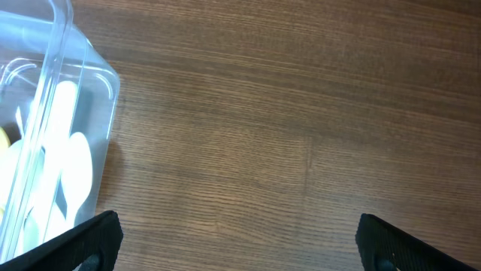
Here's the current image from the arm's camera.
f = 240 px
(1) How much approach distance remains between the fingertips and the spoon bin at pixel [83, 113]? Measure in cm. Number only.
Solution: 13.8
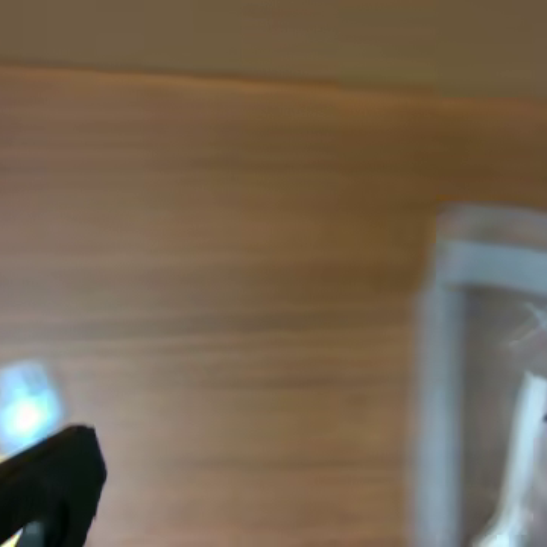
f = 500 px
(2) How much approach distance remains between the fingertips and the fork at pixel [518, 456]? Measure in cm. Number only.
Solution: 17.8
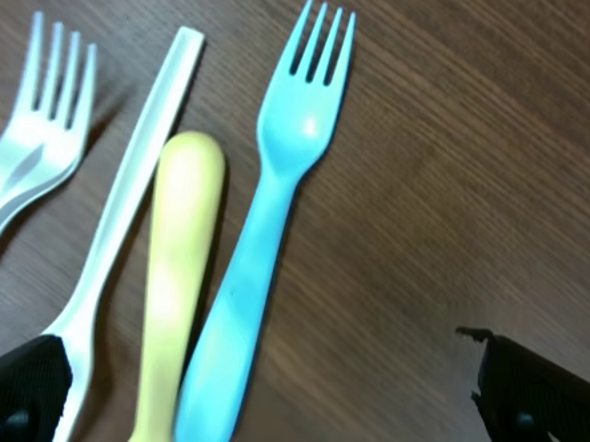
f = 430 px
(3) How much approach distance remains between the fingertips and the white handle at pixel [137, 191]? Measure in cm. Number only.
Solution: 6.4
